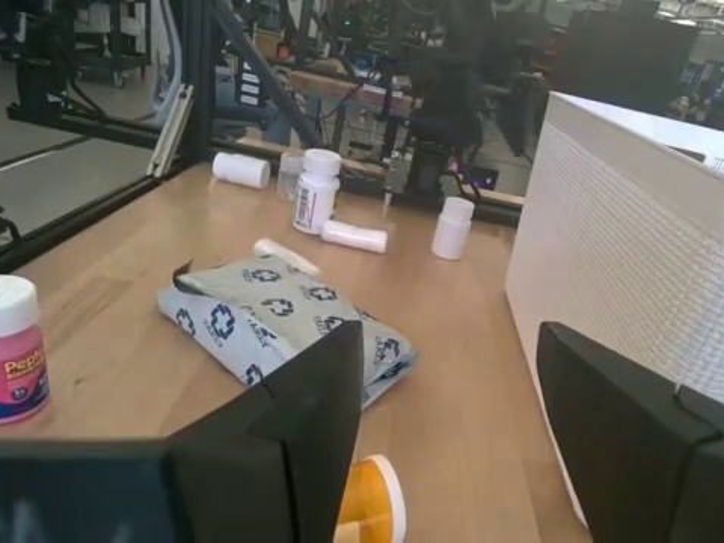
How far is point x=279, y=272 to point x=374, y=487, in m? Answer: 0.219 m
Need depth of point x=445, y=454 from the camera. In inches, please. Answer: 12.8 in
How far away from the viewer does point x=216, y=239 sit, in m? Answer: 0.544 m
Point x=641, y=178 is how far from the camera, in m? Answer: 0.267 m
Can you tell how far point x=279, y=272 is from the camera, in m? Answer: 0.419 m
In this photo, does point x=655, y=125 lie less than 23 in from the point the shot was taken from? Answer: Yes
